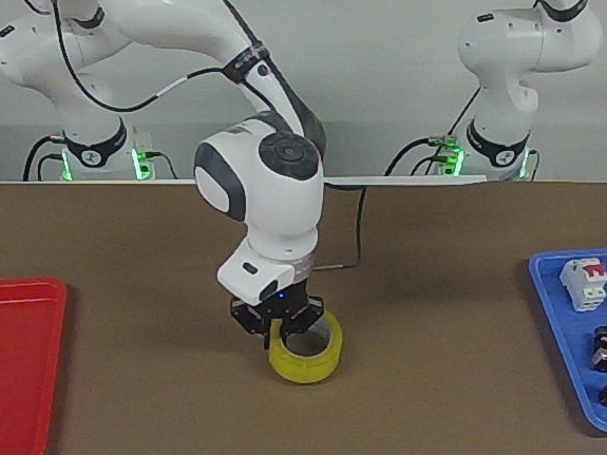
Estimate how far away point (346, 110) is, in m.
1.868
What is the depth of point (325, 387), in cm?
99.0
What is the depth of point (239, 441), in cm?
93.5
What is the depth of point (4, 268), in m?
1.112
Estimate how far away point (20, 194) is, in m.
1.218
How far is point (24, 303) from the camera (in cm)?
106.7
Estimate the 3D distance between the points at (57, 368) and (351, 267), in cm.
50.9
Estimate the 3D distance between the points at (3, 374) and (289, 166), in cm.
58.5
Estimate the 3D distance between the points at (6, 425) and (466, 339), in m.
0.713
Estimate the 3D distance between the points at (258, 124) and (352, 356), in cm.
40.2
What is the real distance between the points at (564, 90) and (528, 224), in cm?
87.3
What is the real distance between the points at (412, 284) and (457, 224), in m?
0.174
